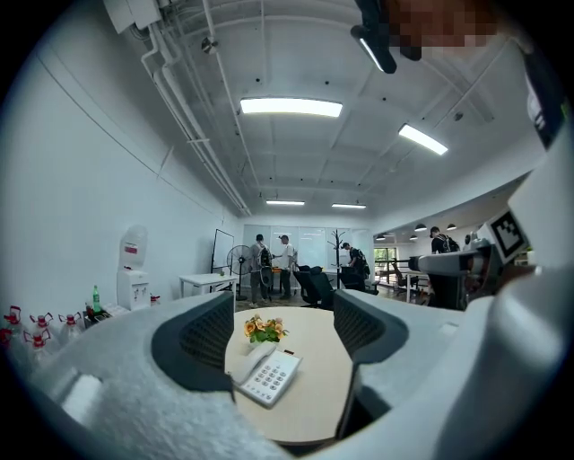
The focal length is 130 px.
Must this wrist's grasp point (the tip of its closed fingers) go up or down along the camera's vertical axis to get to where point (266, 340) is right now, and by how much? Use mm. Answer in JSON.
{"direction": "down", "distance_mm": 409}

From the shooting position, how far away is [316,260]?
501.2cm

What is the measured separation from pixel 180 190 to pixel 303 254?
429.1 centimetres

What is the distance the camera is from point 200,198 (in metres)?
2.595

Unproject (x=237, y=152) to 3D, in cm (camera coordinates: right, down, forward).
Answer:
(-128.5, -194.2, 314.4)

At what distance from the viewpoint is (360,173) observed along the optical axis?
153.85 inches

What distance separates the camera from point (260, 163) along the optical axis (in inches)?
143.19

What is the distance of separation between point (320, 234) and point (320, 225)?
15.73 inches

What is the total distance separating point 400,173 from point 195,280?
591.5 cm

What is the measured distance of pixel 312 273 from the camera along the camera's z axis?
224.9 centimetres

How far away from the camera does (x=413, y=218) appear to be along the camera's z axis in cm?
334.8

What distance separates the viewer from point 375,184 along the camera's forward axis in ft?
14.210

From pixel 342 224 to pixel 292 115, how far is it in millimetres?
4342

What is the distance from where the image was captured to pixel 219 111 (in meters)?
1.929

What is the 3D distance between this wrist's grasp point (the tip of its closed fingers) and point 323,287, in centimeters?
225.8

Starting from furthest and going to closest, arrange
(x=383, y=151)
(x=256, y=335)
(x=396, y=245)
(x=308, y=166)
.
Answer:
(x=396, y=245) → (x=308, y=166) → (x=383, y=151) → (x=256, y=335)

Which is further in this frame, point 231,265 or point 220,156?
point 231,265

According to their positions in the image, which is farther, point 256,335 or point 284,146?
point 284,146

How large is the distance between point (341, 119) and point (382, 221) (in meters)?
4.242

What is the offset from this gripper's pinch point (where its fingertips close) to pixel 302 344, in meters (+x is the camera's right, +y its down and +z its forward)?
(0.070, 0.529, 0.437)

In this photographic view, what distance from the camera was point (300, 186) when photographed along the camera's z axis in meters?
4.460

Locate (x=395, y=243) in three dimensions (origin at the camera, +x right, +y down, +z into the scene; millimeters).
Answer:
(4559, 669, 4817)

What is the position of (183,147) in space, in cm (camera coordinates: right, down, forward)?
(-180.7, -138.8, 182.9)

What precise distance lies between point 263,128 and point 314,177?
234.2 centimetres

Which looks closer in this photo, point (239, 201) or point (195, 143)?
point (195, 143)

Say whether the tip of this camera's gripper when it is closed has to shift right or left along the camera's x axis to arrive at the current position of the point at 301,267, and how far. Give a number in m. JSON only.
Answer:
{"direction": "right", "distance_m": 0.283}

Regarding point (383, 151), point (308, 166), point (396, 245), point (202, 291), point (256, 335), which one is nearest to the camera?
point (256, 335)
